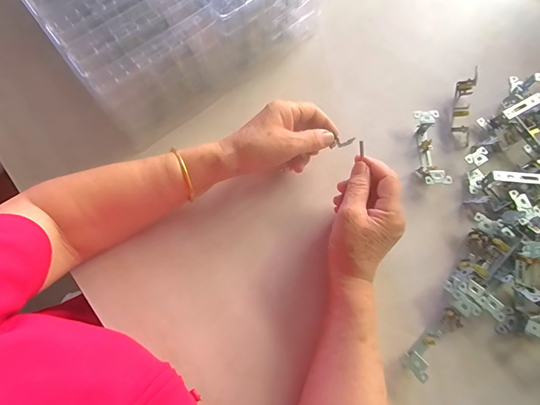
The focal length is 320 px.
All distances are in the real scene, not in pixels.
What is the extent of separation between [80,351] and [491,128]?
542 mm

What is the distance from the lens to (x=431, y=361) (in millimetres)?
359

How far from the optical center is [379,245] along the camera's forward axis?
0.330 metres

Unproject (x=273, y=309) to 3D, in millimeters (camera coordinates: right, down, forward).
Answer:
(4, 128, 379)

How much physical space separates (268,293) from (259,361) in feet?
0.250

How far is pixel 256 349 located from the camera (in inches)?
14.58

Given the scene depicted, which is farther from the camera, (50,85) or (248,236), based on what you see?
(50,85)

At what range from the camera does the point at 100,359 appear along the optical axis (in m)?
0.242

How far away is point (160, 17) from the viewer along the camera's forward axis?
0.384 meters

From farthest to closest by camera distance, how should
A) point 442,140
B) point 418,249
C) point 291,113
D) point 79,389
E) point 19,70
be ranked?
1. point 19,70
2. point 442,140
3. point 418,249
4. point 291,113
5. point 79,389

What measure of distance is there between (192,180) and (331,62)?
0.294 m

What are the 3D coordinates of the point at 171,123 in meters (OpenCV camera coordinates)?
(-0.139, -0.112, 0.449)

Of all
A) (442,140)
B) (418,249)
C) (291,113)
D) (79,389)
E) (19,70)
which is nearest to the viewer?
(79,389)

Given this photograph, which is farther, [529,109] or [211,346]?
[529,109]

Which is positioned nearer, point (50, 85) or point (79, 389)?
point (79, 389)

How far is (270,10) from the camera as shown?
0.430 metres

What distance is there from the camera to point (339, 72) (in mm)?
486

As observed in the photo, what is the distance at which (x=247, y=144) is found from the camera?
34.7cm

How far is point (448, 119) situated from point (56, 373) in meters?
0.514

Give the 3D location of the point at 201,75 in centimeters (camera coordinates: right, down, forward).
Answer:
(-9.2, -17.3, 43.0)

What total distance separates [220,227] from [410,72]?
371 millimetres

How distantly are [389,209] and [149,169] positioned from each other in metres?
0.262

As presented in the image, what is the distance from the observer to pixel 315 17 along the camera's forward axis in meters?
0.497
